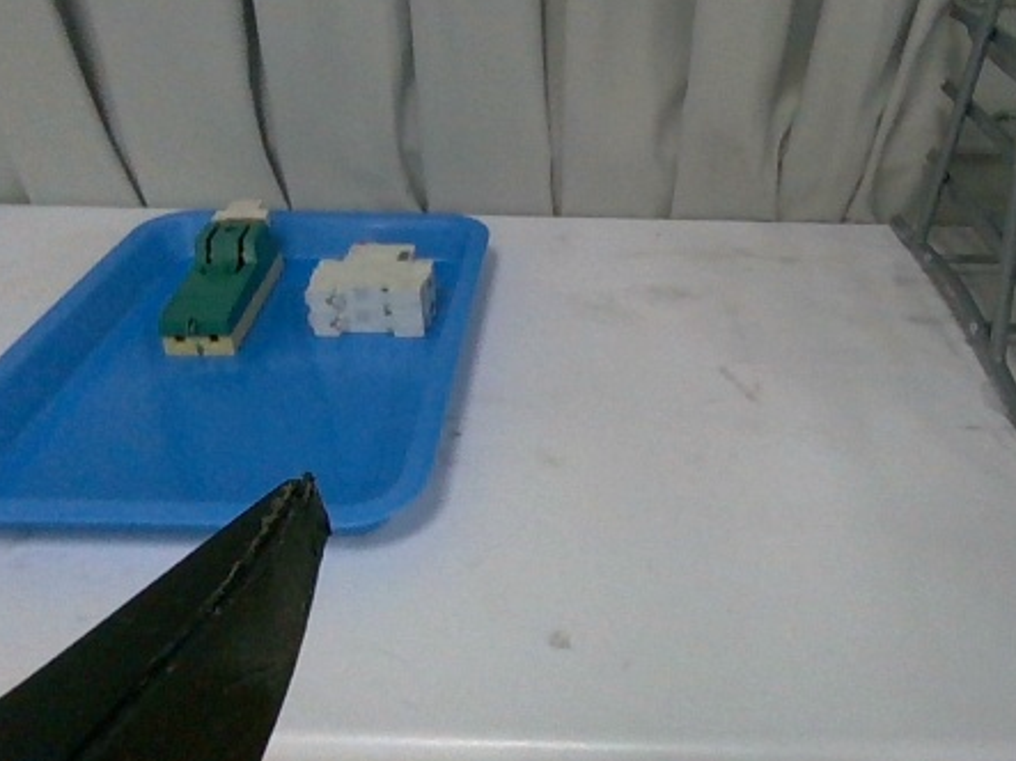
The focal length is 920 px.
**Question:** Is the green terminal block at (221, 285) small enough across to fit a 3 centimetres opening? (Y/N)
**Answer:** N

**Question:** For a two-finger grasp, how wide is the white component at (372, 294) in centimetres?
**Answer:** 8.2

**Question:** Give the depth of the flat blue tray at (97, 422) relative to the camera. Measure in centimetres.
**Answer:** 52.2

**Question:** Measure the straight-line distance from the white component at (372, 294) to the flat blue tray at (97, 422). Measure in centimetres.
**Answer:** 17.3

